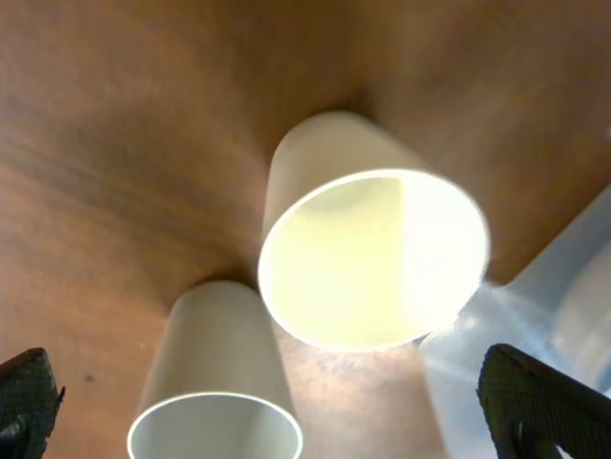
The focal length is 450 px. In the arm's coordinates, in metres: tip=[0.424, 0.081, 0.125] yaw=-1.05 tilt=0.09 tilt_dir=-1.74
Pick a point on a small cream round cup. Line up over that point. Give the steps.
Small cream round cup: at (214, 412)
Going straight down, the gripper lands at: (250, 144)
Error right in the image ≈ -0.024 m
Error up in the image ≈ -0.138 m
Image right, in the arm's axes = (cos(yaw), sin(yaw)) = (cos(-1.05), sin(-1.05)) = (0.498, -0.867)
Image up, in the arm's axes = (-sin(yaw), cos(yaw)) = (0.867, 0.498)
Move = error right * image right + error up * image up = -0.024 * (0.498, -0.867) + (-0.138) * (0.867, 0.498) = (-0.132, -0.048) m
Goal = tip + move = (0.424, 0.081) + (-0.132, -0.048) = (0.292, 0.033) m
Distance to move = sqrt((-0.132)^2 + (-0.048)^2) = 0.140 m
Already lined up (within 0.02 m)? 0.140 >= 0.02, so no
